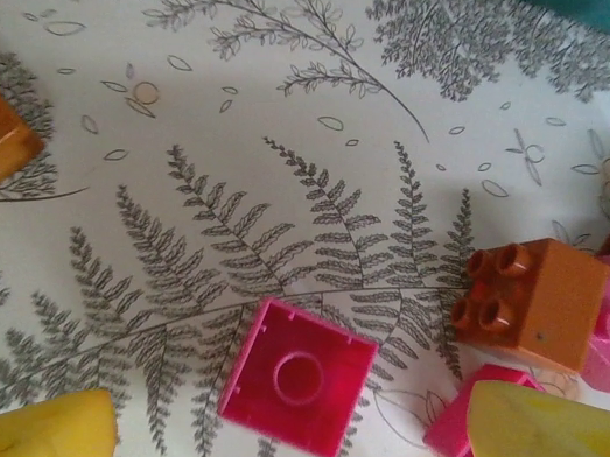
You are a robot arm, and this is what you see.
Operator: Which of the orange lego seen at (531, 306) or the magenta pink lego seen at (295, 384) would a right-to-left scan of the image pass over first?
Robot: the orange lego
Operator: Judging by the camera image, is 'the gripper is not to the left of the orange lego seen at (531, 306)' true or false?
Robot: false
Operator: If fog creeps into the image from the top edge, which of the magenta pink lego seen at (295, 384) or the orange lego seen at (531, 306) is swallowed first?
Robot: the orange lego
